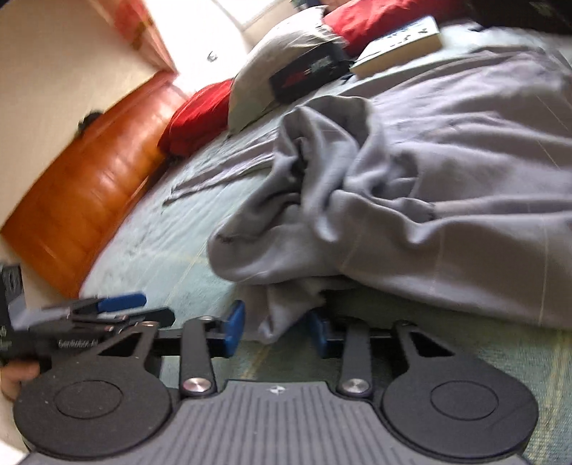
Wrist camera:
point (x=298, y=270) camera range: 5.6 inches.
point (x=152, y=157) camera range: 53.6 inches.
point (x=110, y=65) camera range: 48.7 inches.
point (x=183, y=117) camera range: 43.5 inches.
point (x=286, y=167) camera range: 7.3 inches.
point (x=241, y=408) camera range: 1.9 inches.
